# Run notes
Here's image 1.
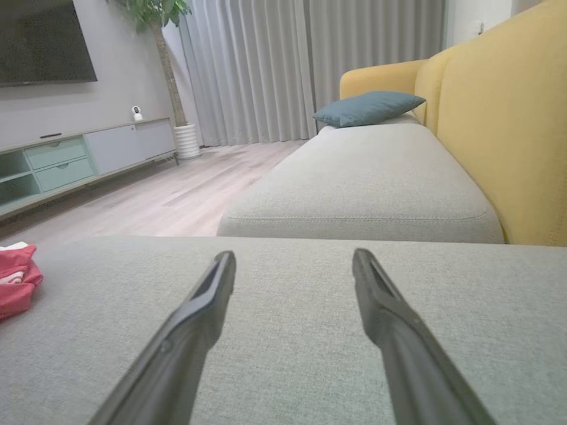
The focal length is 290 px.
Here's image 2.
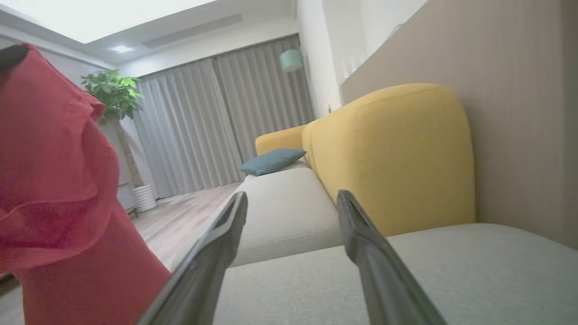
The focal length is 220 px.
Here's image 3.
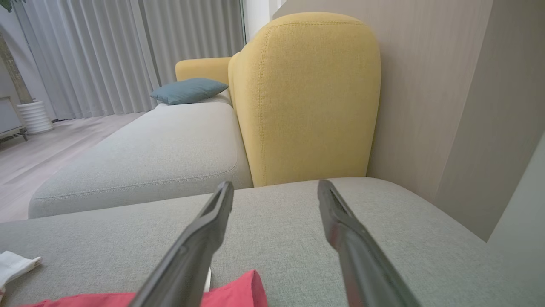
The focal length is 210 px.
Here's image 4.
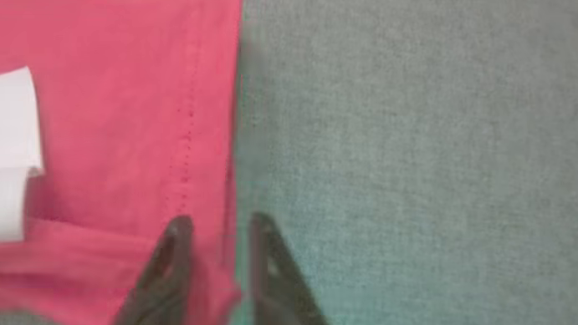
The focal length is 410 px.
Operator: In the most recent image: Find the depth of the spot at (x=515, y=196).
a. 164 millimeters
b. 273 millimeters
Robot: a
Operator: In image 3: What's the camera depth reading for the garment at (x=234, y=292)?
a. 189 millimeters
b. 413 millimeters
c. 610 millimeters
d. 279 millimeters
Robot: a
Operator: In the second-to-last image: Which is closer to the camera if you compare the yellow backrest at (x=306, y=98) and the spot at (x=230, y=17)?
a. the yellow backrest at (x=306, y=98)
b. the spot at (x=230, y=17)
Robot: a
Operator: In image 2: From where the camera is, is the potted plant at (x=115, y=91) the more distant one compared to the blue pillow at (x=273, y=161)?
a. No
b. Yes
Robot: b
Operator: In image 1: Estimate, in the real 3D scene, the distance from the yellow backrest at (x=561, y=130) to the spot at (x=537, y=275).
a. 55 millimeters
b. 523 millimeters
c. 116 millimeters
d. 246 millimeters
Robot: d
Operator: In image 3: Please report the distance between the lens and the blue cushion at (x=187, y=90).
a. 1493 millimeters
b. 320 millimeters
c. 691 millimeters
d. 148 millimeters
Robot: a
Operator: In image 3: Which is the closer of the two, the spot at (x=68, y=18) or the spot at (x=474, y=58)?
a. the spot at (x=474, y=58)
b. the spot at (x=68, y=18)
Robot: a
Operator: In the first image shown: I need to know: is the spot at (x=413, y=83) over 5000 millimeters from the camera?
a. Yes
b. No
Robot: b
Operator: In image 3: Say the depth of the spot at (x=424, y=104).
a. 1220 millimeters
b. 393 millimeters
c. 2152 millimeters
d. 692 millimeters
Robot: b
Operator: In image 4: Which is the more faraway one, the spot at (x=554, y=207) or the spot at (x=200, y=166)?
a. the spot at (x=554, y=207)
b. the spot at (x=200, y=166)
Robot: a
